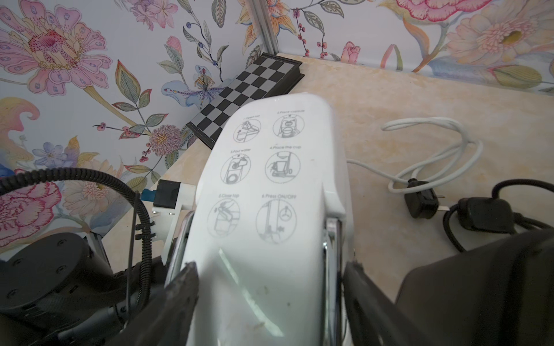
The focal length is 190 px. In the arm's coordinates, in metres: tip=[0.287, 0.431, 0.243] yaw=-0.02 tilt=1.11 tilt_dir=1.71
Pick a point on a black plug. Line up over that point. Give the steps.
Black plug: pixel (485, 214)
Spot straight below the gripper: (271, 276)
Error right in the image ≈ 0.212 m
Error up in the image ≈ 0.080 m
Image right, in the arm's axes = (cos(yaw), sin(yaw)) = (cos(-0.02), sin(-0.02)) = (1.000, -0.020)
Image up, in the arm's axes = (-sin(yaw), cos(yaw)) = (0.020, 1.000)
Move = error right × image right + error up × image up = 0.212 × (1.000, -0.020) + 0.080 × (0.020, 1.000) = (0.214, 0.076) m
Goal = tip + move = (0.287, 0.431) + (0.214, 0.076) = (0.501, 0.507) m
Distance to move = √(0.214² + 0.076²) = 0.227 m
Lined up before the move (within 0.02 m)? 0.227 ≥ 0.02, so no
